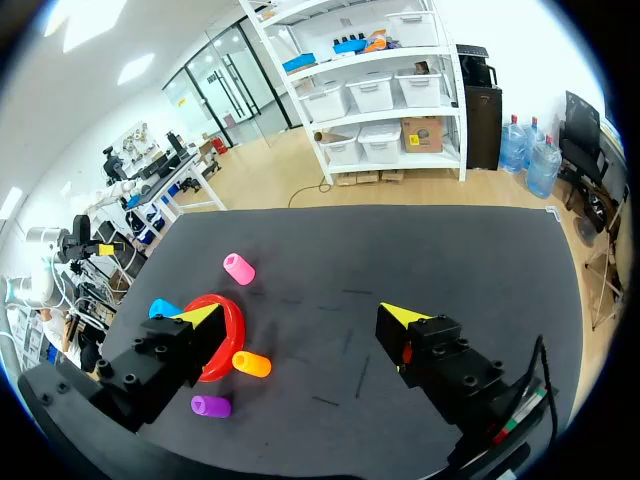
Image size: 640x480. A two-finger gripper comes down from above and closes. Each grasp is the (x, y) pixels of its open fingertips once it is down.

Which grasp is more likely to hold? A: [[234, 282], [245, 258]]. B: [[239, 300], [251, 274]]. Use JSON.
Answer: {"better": "A", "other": "misses"}

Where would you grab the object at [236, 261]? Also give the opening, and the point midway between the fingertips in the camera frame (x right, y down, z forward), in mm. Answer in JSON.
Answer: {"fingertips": [[229, 281], [250, 258]], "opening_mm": 58, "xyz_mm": [-126, 68, 378]}

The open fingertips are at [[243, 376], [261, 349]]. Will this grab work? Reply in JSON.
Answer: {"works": true}

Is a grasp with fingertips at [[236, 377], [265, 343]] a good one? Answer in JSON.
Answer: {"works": true}

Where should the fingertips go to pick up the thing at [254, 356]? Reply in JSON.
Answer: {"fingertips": [[249, 381], [259, 348]]}

